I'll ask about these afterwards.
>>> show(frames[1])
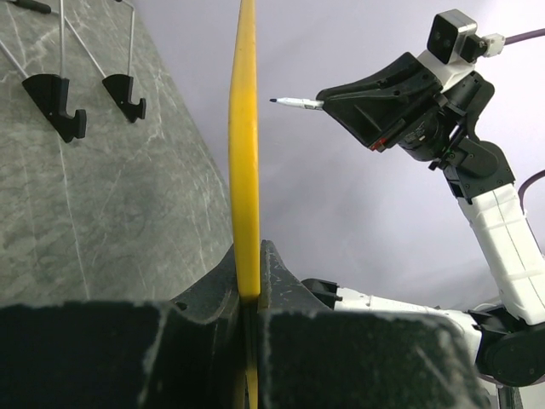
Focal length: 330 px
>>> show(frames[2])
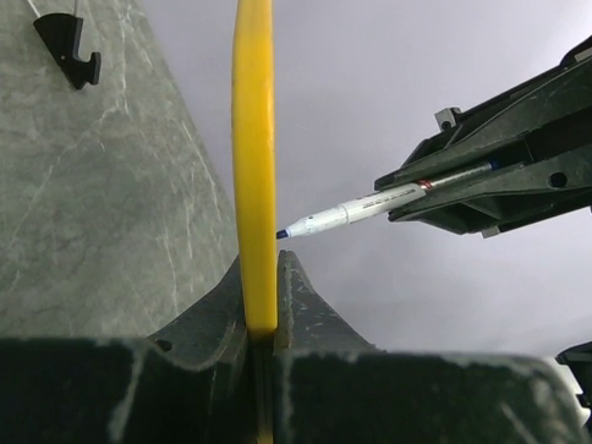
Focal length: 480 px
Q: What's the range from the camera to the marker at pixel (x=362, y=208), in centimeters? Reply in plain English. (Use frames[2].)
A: From where the picture was taken, the marker at pixel (x=362, y=208) is about 21.5 centimetres away.
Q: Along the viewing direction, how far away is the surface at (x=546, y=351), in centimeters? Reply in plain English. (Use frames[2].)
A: Looking through the camera, the surface at (x=546, y=351) is about 74.0 centimetres away.
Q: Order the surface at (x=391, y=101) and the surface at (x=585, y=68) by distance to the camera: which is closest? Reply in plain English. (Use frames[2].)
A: Depth-wise, of the surface at (x=391, y=101) and the surface at (x=585, y=68), the nearer is the surface at (x=585, y=68).
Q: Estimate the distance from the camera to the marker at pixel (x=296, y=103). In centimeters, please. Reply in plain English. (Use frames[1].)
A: Seen from the camera, the marker at pixel (x=296, y=103) lies at a depth of 34.0 centimetres.
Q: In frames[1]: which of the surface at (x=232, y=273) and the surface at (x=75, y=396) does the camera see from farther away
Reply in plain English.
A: Ranking the surface at (x=232, y=273) and the surface at (x=75, y=396) by depth, the farther comes out as the surface at (x=232, y=273).
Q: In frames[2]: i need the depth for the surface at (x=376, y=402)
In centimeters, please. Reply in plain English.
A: The surface at (x=376, y=402) has a depth from the camera of 3.3 centimetres.
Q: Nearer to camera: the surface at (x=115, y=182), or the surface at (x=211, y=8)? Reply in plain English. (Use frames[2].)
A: In the comparison between the surface at (x=115, y=182) and the surface at (x=211, y=8), the closer to the camera is the surface at (x=115, y=182).
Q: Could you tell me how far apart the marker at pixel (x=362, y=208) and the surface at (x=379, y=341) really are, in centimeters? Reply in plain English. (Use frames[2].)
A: As the crow flies, the marker at pixel (x=362, y=208) to the surface at (x=379, y=341) is 60.6 centimetres.
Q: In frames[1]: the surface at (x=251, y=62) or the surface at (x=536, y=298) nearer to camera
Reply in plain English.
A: Between the surface at (x=251, y=62) and the surface at (x=536, y=298), the one more in the foreground is the surface at (x=251, y=62).
